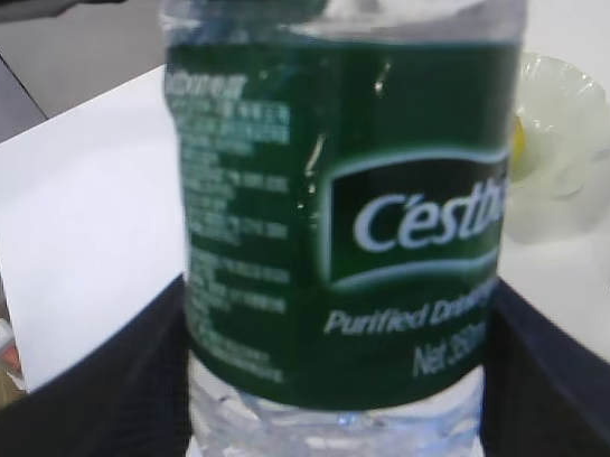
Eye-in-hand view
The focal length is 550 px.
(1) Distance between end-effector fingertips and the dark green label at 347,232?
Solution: Approximately 5.1 cm.
